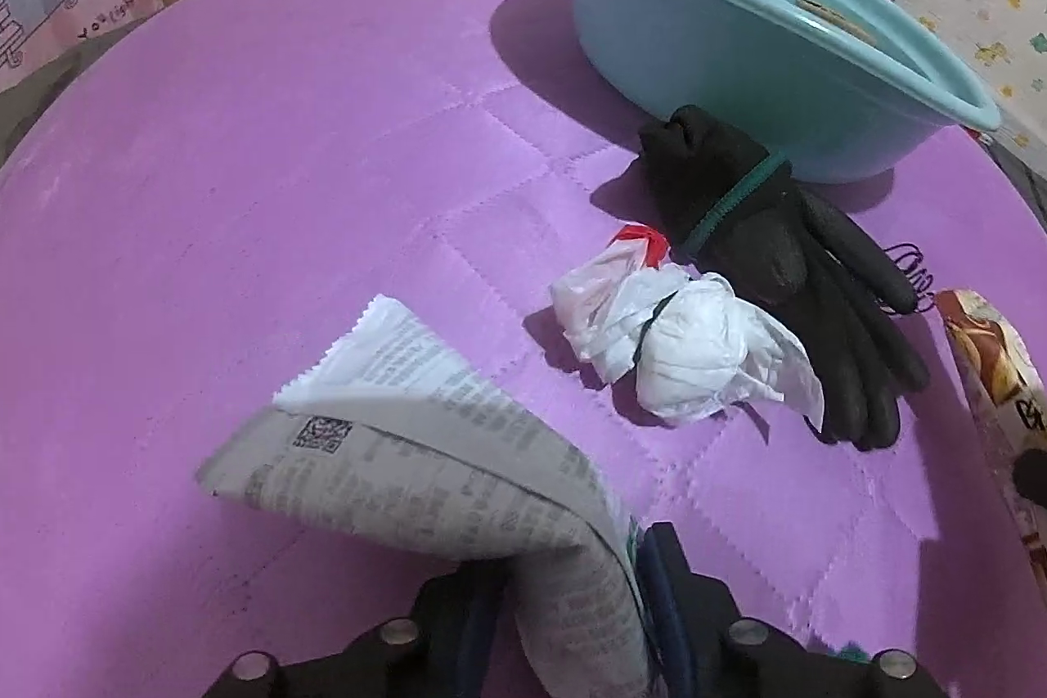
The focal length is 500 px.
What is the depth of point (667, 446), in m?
0.148
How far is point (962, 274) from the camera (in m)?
0.223
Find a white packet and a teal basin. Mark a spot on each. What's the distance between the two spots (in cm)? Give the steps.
White packet: at (708, 349), depth ~ 12.2 cm
Teal basin: at (694, 5), depth ~ 13.4 cm
Offset across the image ~ 13.0 cm
Depth offset = 13.4 - 12.2 = 1.2 cm
Total distance = sqrt(offset across the image**2 + depth offset**2) = sqrt(13.0**2 + 1.2**2) = 13.1 cm
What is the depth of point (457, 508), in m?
0.086
